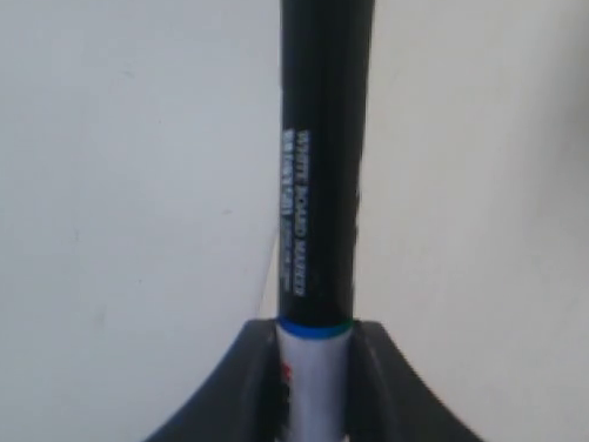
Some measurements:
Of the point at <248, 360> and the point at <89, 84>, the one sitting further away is the point at <89, 84>.
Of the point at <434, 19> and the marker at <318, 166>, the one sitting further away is the point at <434, 19>.
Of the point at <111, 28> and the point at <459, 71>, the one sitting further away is the point at <111, 28>.
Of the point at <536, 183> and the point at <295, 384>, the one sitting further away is the point at <536, 183>.
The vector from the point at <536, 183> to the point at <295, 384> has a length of 0.184 m.
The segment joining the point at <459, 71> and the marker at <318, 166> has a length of 0.215 m.
